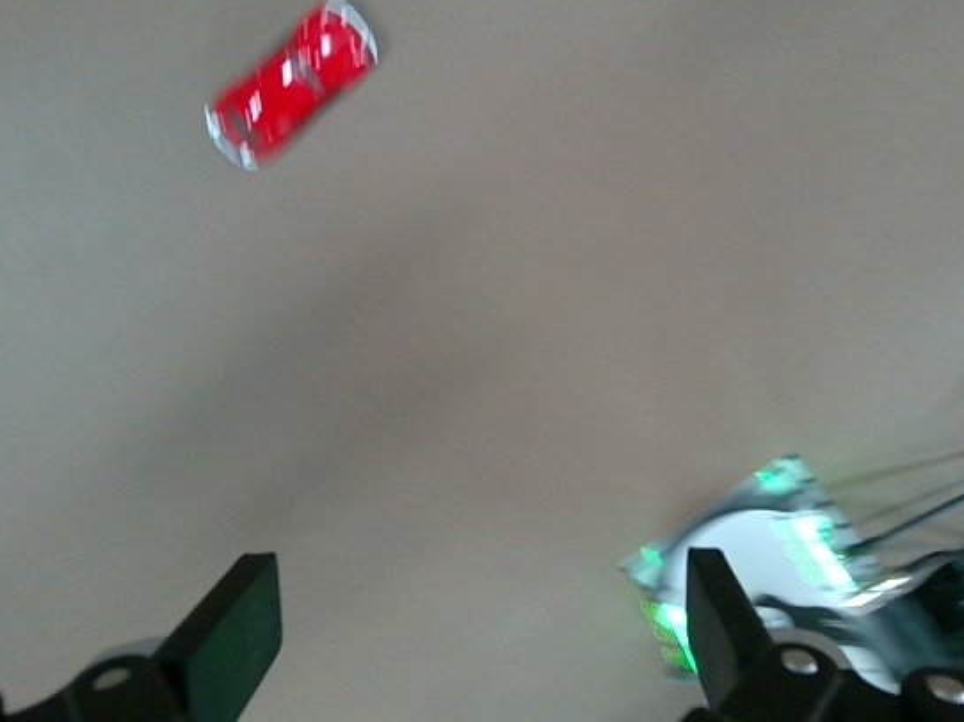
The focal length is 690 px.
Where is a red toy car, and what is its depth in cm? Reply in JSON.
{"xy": [329, 54], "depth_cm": 42.8}
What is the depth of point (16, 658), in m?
0.577
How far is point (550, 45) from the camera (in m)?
0.457
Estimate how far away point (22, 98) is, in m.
0.416
